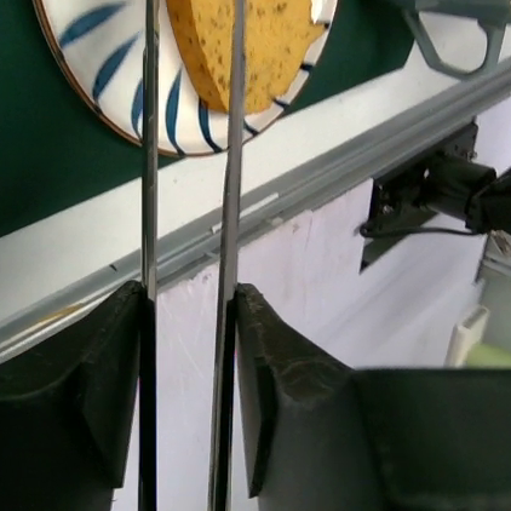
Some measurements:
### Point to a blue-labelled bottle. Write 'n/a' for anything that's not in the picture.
n/a

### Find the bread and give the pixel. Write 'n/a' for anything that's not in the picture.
(252, 5)

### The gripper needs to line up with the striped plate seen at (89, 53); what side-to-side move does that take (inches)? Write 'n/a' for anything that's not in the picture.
2.0 inches left

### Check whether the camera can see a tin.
No

